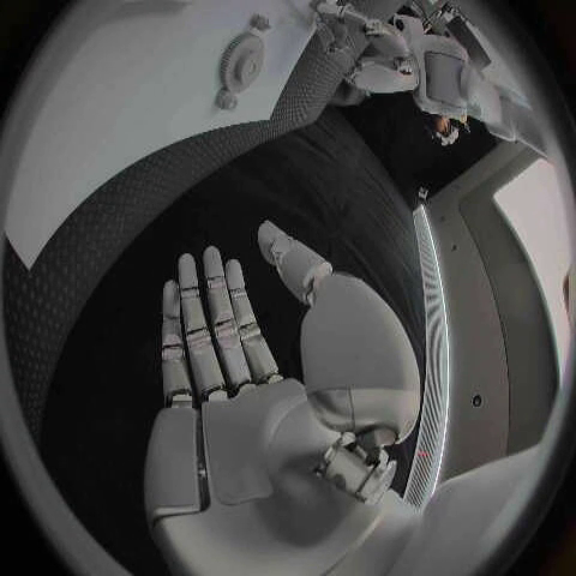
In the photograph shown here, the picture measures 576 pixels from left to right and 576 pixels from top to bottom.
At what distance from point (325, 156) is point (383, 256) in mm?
866

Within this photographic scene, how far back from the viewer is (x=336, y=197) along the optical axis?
1.106 metres

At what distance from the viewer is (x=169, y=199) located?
187 mm

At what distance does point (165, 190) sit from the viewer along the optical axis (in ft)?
0.548

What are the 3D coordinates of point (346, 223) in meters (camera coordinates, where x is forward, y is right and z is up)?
(1.070, 0.451, 0.362)

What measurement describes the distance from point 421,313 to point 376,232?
970mm

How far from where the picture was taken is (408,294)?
52.35 inches

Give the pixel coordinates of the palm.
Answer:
(258, 444)

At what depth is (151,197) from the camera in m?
0.153

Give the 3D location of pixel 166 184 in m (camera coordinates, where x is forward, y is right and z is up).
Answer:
(0.163, -0.154, 0.108)

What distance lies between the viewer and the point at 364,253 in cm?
108.3

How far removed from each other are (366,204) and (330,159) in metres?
0.481

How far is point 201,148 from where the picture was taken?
7.03 inches

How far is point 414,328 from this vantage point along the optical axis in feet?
4.016
